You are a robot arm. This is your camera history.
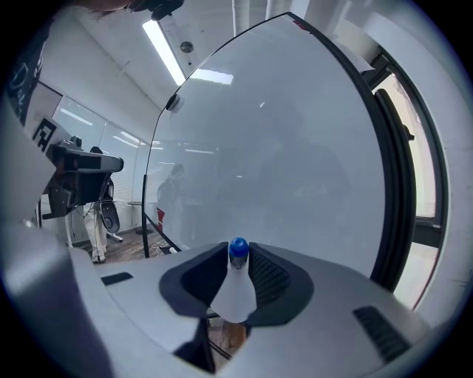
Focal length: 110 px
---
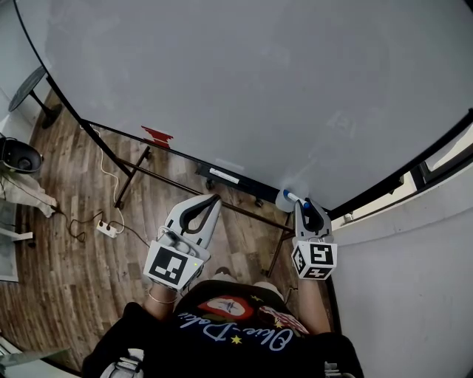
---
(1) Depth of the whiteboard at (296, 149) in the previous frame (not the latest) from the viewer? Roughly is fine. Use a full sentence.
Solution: The camera's distance to the whiteboard at (296, 149) in the previous frame (not the latest) comes out to 13 cm.
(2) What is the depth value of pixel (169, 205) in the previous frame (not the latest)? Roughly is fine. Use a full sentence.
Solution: The camera sees pixel (169, 205) in the previous frame (not the latest) at a depth of 38 cm.
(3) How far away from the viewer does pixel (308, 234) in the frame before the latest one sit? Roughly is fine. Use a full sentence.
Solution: The distance from the camera to pixel (308, 234) in the frame before the latest one is 12 cm.
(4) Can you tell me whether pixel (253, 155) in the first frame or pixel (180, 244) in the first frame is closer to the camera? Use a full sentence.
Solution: Between pixel (180, 244) in the first frame and pixel (253, 155) in the first frame, the nearer to the camera turns out to be pixel (253, 155) in the first frame.
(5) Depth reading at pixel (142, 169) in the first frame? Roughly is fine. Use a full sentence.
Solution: Along the camera's viewing axis, pixel (142, 169) in the first frame is 242 cm out.
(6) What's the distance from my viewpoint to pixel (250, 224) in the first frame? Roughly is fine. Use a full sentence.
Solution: Measured from the camera, pixel (250, 224) in the first frame is 17 cm away.
